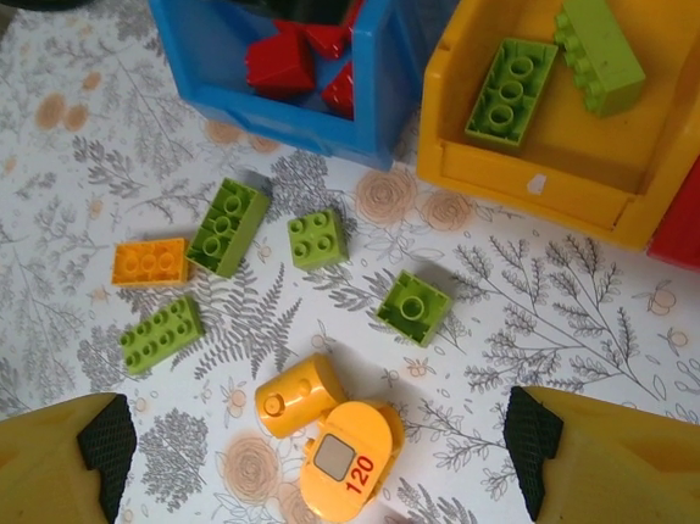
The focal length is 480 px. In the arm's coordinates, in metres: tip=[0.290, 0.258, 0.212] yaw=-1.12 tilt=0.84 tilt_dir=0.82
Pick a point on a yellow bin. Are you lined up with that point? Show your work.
Yellow bin: pixel (628, 159)
Going straight down, the gripper lands at: (450, 397)
Error right in the image ≈ 0.112 m
Error up in the image ≈ 0.123 m
Image right, in the arm's axes = (cos(yaw), sin(yaw)) = (cos(-1.12), sin(-1.12)) = (0.436, -0.900)
Image up, in the arm's axes = (-sin(yaw), cos(yaw)) = (0.900, 0.436)
Move = error right * image right + error up * image up = 0.112 * (0.436, -0.900) + 0.123 * (0.900, 0.436) = (0.160, -0.047) m
New position = tip + move = (0.290, 0.258) + (0.160, -0.047) = (0.450, 0.211) m
Distance to move = sqrt(0.160^2 + (-0.047)^2) = 0.167 m
Lined up (within 0.02 m)? 0.167 >= 0.02, so no
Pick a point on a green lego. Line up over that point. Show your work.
Green lego: pixel (414, 307)
Going straight down, the gripper lands at: (450, 397)
Error right in the image ≈ -0.012 m
Error up in the image ≈ 0.049 m
Image right, in the arm's axes = (cos(yaw), sin(yaw)) = (cos(-1.12), sin(-1.12)) = (0.436, -0.900)
Image up, in the arm's axes = (-sin(yaw), cos(yaw)) = (0.900, 0.436)
Move = error right * image right + error up * image up = -0.012 * (0.436, -0.900) + 0.049 * (0.900, 0.436) = (0.039, 0.032) m
New position = tip + move = (0.290, 0.258) + (0.039, 0.032) = (0.329, 0.290) m
Distance to move = sqrt(0.039^2 + 0.032^2) = 0.050 m
Already lined up (within 0.02 m)? 0.050 >= 0.02, so no
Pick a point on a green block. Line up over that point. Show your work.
Green block: pixel (604, 63)
Going straight down, the gripper lands at: (450, 397)
Error right in the image ≈ 0.103 m
Error up in the image ≈ 0.165 m
Image right, in the arm's axes = (cos(yaw), sin(yaw)) = (cos(-1.12), sin(-1.12)) = (0.436, -0.900)
Image up, in the arm's axes = (-sin(yaw), cos(yaw)) = (0.900, 0.436)
Move = error right * image right + error up * image up = 0.103 * (0.436, -0.900) + 0.165 * (0.900, 0.436) = (0.193, -0.021) m
New position = tip + move = (0.290, 0.258) + (0.193, -0.021) = (0.483, 0.237) m
Distance to move = sqrt(0.193^2 + (-0.021)^2) = 0.194 m
Already lined up (within 0.02 m)? 0.194 >= 0.02, so no
